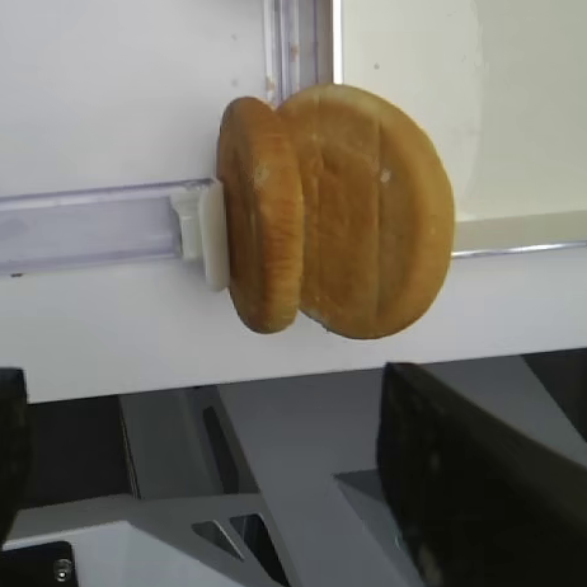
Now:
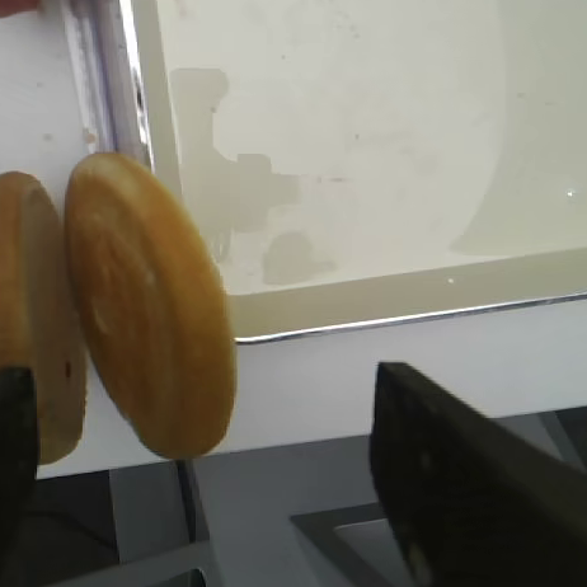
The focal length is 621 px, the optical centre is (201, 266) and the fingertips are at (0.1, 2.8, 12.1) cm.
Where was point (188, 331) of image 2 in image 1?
[426, 214]
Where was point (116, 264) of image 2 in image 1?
[332, 174]
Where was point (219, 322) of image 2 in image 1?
[451, 208]
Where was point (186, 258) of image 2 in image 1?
[428, 156]
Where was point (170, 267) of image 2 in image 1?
[413, 163]
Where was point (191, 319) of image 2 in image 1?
[430, 204]
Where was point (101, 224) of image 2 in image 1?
[319, 142]
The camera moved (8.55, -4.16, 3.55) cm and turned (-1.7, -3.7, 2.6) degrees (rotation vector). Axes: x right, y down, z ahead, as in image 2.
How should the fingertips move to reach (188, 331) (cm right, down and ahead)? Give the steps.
In image 1: (426, 214)
Lens distortion: small
Corrected for the turn = (426, 214) rotated by (1.7, 3.7, -2.6) degrees = (470, 182)
Shift in x = 470 - 188 = 282 px
Pixels from centre = 470 - 201 = 269 px
Depth = (focal length * move right - pixels from centre * move ahead) / shift = (621 * 8.55 - 269 * 3.55) / 282 = (5309.55 - 954.95) / 282 = 4354.6 / 282 = 15.4 cm
Right of the camera = (x - centre x) * depth / focal length = (188 - 201) * 15.4 / 621 = -0.3 cm
Down from the camera = (y - centre y) * depth / focal length = (331 - 266) * 15.4 / 621 = 1.6 cm
From the fingertips = (right, down, depth) - fingertips = (-0.3, 1.6, 15.4) - (0.1, 2.8, 12.1) = (-0.4, -1.2, 3.3) cm
Between the fingers? no
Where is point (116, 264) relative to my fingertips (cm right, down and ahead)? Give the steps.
In image 1: (332, 174)
Lens distortion: small
Corrected for the turn = (332, 174) rotated by (1.7, 3.7, -2.6) degrees = (370, 147)
Shift in x = 370 - 116 = 254 px
Pixels from centre = 370 - 201 = 169 px
Depth = (focal length * move right - pixels from centre * move ahead) / shift = (621 * 8.55 - 169 * 3.55) / 254 = (5309.55 - 599.95) / 254 = 4709.6 / 254 = 18.5 cm
Right of the camera = (x - centre x) * depth / focal length = (116 - 201) * 18.5 / 621 = -2.5 cm
Down from the camera = (y - centre y) * depth / focal length = (264 - 266) * 18.5 / 621 = -0.1 cm
From the fingertips = (right, down, depth) - fingertips = (-2.5, -0.1, 18.5) - (0.1, 2.8, 12.1) = (-2.6, -2.9, 6.4) cm
Between the fingers? no
